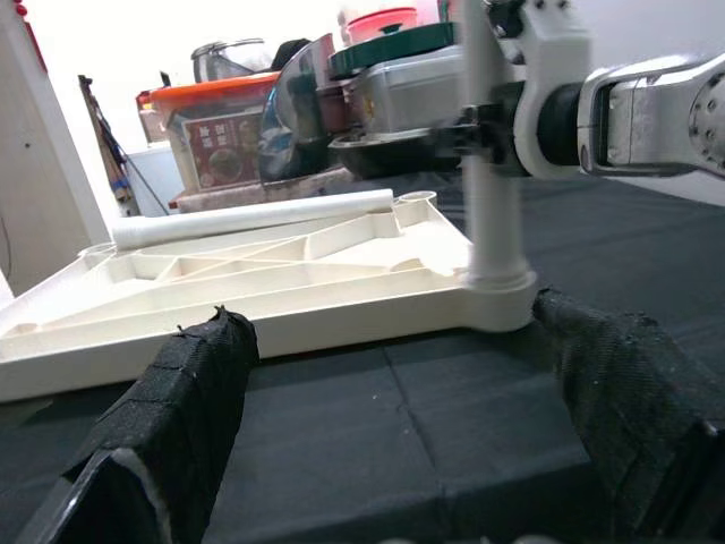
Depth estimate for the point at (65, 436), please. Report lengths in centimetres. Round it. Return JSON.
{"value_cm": 30}
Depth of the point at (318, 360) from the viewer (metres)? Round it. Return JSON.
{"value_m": 0.34}
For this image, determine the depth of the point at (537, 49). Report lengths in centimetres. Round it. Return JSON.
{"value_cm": 24}
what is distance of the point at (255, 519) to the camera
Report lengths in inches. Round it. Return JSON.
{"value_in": 8}
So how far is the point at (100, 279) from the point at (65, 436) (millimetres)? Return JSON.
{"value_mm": 276}
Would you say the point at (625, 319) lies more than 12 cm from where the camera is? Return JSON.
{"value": false}
